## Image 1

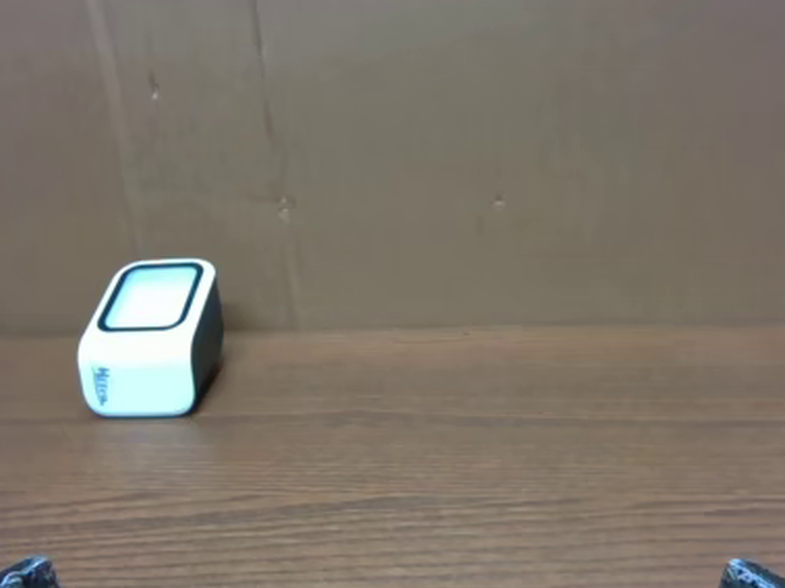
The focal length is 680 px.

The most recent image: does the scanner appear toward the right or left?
Left.
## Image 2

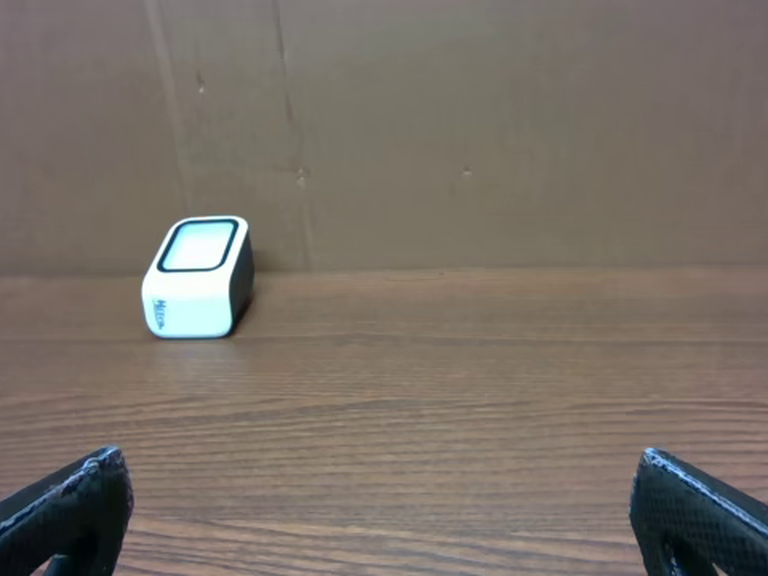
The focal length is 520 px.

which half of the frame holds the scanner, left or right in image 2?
Left.
